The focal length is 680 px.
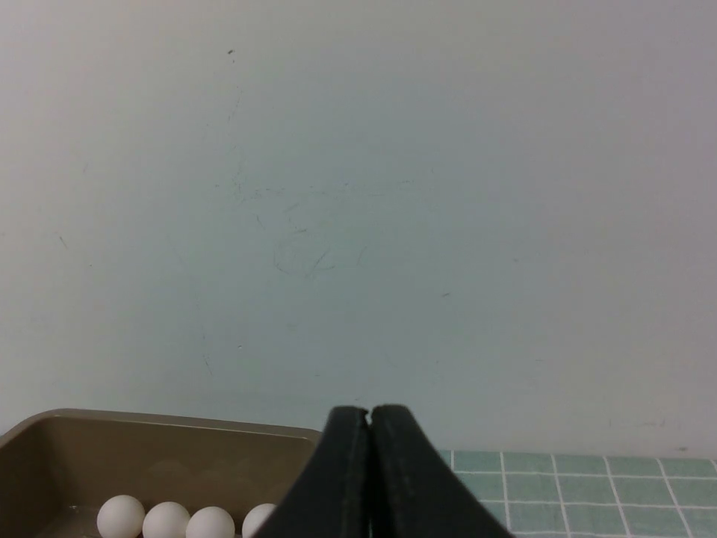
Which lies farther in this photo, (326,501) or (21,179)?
(21,179)

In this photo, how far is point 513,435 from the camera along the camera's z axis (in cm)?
68.5

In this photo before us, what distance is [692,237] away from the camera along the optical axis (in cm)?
58.7

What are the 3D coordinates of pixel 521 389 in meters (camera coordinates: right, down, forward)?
(0.160, 0.118, 0.665)

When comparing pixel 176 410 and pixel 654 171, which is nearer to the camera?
pixel 654 171

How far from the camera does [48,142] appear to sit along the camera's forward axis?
2.117 ft

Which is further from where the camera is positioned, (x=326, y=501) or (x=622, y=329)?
(x=622, y=329)

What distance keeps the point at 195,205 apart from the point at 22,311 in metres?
0.242

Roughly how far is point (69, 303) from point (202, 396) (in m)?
0.169

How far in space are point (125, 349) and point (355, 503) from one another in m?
0.682

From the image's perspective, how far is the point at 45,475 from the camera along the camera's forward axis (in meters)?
0.630

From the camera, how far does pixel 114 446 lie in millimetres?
622

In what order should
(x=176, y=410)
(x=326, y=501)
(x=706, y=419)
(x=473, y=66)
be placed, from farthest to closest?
(x=176, y=410) → (x=706, y=419) → (x=473, y=66) → (x=326, y=501)

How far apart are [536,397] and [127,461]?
394 mm

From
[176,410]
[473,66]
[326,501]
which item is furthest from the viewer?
[176,410]

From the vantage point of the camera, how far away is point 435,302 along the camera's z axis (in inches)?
25.42

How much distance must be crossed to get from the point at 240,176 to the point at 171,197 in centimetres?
7.3

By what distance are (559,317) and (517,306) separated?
1.57 inches

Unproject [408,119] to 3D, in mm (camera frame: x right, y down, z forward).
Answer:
(43, -128, 586)

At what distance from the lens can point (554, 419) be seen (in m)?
0.672

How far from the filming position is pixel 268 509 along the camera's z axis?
565 millimetres

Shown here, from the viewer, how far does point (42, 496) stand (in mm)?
625

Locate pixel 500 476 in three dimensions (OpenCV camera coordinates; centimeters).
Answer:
(13.7, 20.0, 65.2)
